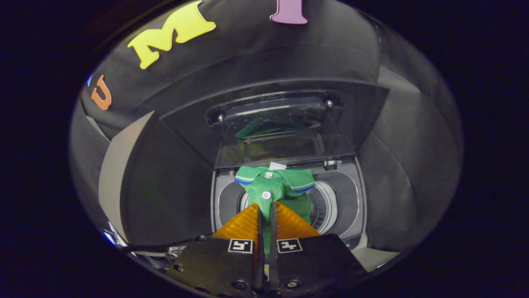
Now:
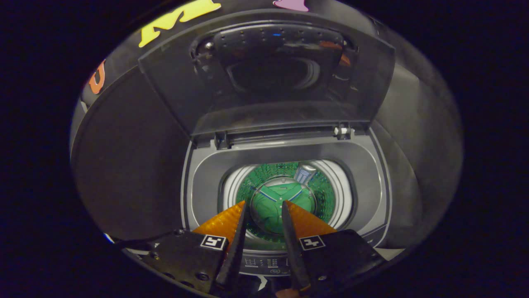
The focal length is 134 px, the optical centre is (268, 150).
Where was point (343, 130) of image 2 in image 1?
[330, 163]
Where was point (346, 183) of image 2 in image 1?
[334, 199]
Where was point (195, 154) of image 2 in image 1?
[219, 180]
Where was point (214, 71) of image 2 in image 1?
[227, 133]
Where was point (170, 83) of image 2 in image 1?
[193, 137]
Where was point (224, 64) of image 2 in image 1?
[235, 130]
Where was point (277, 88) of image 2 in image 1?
[276, 142]
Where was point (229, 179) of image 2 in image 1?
[244, 196]
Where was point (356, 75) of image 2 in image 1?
[341, 126]
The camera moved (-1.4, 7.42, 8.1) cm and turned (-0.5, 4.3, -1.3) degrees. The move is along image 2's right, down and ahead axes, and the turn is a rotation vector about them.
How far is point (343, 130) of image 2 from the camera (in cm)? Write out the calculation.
Match in image 1: (330, 163)
Lens distortion: too large to triangulate
Estimated depth: about 21.6 cm
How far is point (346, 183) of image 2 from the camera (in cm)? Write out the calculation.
Match in image 1: (334, 199)
Lens distortion: too large to triangulate
Estimated depth: about 24.5 cm
